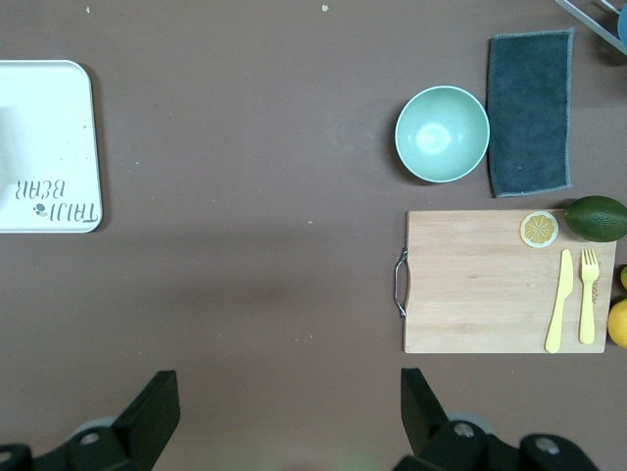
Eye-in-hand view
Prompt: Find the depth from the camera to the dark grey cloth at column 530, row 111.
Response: Approximately 571mm

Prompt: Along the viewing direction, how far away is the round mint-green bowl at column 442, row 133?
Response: Approximately 571mm

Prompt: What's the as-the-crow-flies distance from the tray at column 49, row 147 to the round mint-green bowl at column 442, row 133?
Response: Approximately 617mm

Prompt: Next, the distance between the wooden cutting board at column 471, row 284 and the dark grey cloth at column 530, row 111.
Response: Approximately 279mm

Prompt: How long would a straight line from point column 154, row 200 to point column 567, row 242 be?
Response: Approximately 663mm

